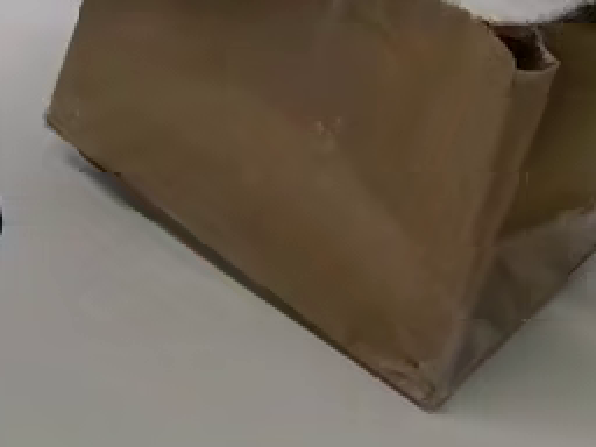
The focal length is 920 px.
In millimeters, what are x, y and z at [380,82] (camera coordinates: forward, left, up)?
(290, -26, 45)

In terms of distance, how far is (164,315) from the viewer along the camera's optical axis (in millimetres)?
333

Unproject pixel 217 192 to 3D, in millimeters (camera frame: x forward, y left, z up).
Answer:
(339, 30, 12)

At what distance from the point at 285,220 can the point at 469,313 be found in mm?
70

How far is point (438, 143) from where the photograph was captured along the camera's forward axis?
281mm

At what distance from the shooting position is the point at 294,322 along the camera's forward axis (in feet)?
1.100

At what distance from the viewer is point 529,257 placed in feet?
1.052

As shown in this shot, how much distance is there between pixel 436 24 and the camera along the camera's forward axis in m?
0.275

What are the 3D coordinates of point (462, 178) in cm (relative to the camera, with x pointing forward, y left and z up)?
(27.8, -4.8, 1.4)

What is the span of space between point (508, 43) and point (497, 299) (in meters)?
0.091

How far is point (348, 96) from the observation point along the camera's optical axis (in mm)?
298

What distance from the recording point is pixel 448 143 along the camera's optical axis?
0.278 m

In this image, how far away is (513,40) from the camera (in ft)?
0.869

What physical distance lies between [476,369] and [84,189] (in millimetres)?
173

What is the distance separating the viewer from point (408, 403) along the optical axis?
31.1cm

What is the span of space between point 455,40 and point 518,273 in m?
0.088
